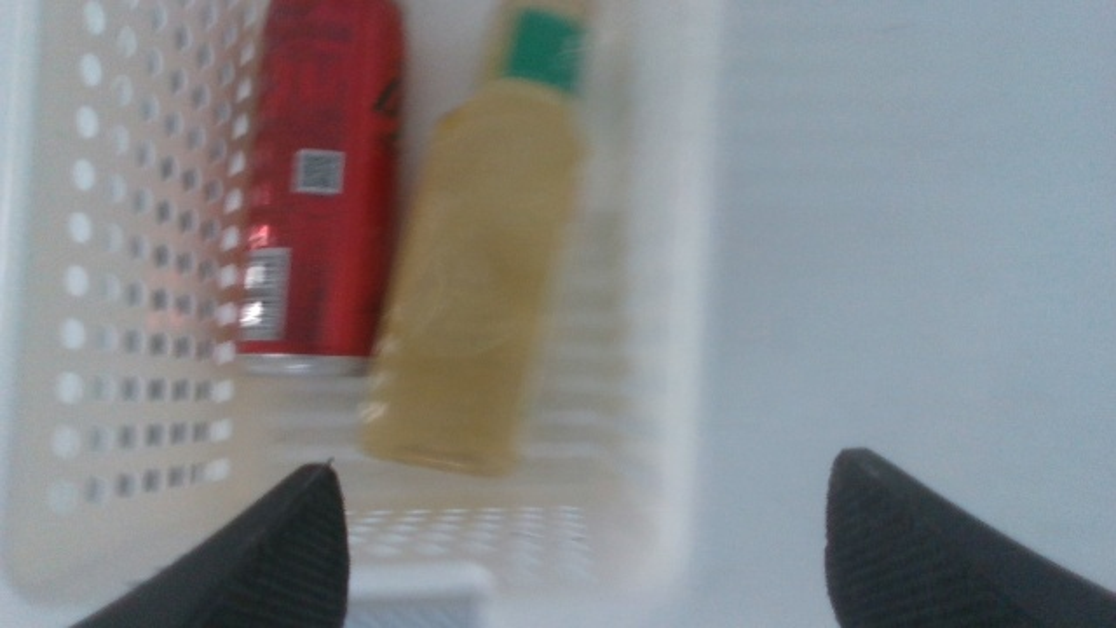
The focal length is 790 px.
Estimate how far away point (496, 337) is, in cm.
27.5
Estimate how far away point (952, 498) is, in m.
0.34
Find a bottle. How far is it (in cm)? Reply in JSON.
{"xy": [455, 358], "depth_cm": 27.3}
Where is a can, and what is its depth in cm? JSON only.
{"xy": [316, 267], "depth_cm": 27.5}
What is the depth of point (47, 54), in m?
0.21
